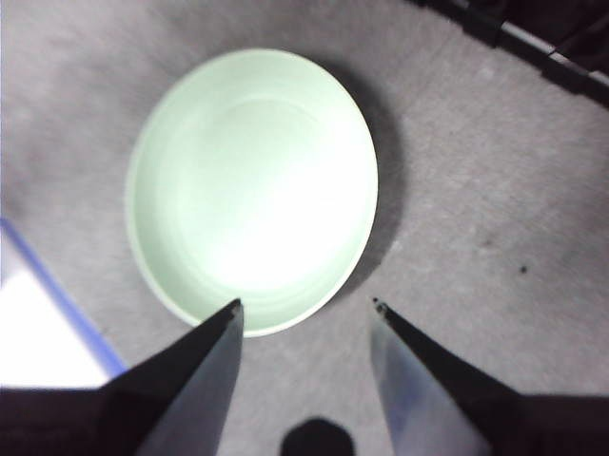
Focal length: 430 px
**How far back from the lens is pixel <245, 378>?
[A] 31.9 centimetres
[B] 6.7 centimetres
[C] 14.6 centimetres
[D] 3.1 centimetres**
[A] 31.9 centimetres

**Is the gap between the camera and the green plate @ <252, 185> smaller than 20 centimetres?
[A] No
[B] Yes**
[A] No

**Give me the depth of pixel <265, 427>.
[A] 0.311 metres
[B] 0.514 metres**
[A] 0.311 metres

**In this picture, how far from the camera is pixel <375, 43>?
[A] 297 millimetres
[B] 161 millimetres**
[A] 297 millimetres

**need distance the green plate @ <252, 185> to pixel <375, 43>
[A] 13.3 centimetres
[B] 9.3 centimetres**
[A] 13.3 centimetres

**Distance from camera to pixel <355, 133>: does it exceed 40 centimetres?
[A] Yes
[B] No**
[B] No

